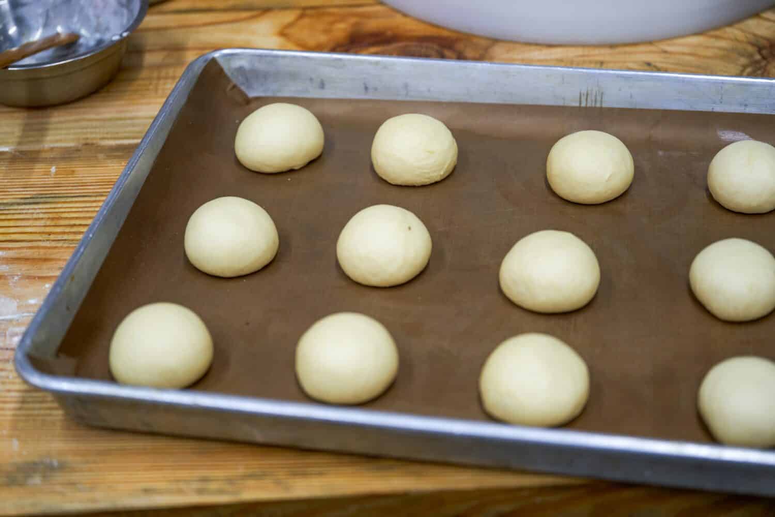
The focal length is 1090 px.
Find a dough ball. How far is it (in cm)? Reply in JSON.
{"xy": [534, 381], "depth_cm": 63.6}
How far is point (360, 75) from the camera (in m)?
0.836
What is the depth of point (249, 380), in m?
0.669
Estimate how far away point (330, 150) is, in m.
0.827
